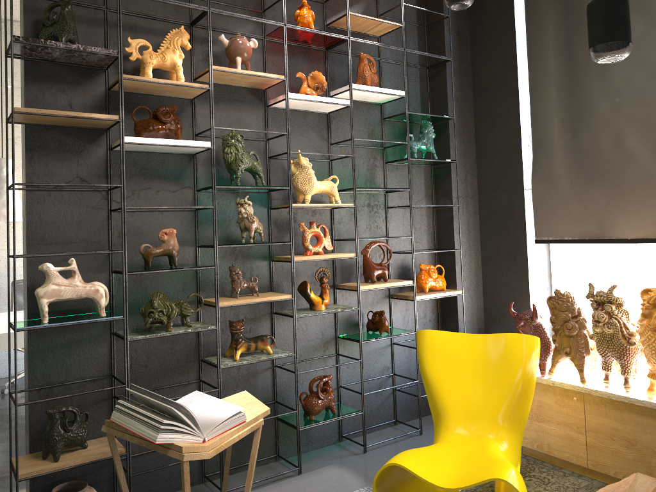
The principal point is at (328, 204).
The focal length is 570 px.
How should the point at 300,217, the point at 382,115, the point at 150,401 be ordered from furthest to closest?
the point at 382,115, the point at 300,217, the point at 150,401

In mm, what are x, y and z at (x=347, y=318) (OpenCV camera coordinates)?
(138, 801, 3988)

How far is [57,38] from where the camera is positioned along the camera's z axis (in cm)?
288

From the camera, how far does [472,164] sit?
456 centimetres

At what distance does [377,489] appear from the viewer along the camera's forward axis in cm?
252

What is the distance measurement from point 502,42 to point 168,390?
343 cm

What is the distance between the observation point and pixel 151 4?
10.9 ft

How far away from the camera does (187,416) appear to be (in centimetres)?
244

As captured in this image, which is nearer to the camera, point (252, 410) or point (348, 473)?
point (252, 410)

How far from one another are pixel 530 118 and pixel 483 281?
133cm

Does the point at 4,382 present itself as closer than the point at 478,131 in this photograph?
Yes

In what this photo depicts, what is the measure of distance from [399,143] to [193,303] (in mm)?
1985

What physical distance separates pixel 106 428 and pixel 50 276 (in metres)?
0.77

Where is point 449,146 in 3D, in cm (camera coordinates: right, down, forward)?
(95, -46, 443)

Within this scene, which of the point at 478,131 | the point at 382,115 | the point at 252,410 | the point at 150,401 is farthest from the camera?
the point at 478,131

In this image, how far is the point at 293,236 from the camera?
3.46 meters

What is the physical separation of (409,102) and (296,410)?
244cm

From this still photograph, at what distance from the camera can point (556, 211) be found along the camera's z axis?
400 centimetres

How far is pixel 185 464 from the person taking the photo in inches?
92.4

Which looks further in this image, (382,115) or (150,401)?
(382,115)

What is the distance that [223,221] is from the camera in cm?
350

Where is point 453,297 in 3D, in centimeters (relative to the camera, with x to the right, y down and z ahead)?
(97, 72, 441)

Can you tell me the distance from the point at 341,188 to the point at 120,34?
177 centimetres
